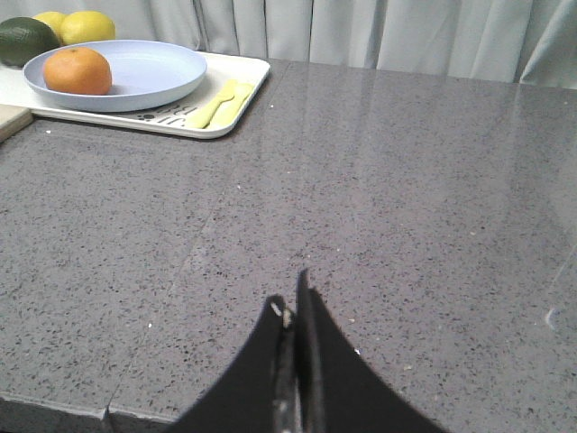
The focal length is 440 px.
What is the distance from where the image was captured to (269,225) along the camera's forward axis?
379 millimetres

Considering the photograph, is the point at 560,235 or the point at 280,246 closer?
the point at 280,246

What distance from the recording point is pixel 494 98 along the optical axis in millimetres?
655

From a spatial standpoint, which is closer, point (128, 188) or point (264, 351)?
point (264, 351)

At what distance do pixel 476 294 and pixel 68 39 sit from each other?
64.2 cm

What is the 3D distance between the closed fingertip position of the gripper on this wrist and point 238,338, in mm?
177

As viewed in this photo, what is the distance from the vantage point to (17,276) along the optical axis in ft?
1.04

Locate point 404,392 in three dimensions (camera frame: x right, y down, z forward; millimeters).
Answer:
(69, 108, 258)

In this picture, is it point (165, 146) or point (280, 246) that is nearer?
point (280, 246)

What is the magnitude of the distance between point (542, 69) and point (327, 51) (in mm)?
341

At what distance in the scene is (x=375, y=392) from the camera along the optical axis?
7.1 cm

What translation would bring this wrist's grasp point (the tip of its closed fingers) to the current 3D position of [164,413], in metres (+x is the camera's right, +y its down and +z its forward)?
(-0.068, 0.080, 0.124)

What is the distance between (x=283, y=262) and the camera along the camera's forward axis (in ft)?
1.12

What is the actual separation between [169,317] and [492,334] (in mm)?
214

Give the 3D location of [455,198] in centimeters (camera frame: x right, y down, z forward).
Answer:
(16.3, -0.7, 42.9)

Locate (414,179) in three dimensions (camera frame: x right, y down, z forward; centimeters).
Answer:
(13.1, -2.7, 45.4)

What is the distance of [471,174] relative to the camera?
1.540 feet

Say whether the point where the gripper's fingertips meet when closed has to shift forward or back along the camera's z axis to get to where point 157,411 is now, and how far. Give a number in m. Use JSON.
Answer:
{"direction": "forward", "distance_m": 0.125}

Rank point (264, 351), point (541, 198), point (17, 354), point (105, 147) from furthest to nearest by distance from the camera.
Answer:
point (105, 147) → point (541, 198) → point (17, 354) → point (264, 351)

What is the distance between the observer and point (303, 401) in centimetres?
9.3

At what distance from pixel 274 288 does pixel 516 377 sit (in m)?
0.16

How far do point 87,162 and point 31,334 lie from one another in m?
0.21

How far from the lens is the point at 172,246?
0.35m

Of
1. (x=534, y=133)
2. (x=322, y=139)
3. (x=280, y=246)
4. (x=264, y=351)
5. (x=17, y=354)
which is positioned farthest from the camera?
(x=534, y=133)

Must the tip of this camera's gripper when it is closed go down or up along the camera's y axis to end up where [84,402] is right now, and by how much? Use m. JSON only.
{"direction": "down", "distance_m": 0.075}

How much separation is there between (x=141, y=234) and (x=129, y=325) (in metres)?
0.09

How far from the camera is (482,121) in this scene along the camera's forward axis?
1.918 ft
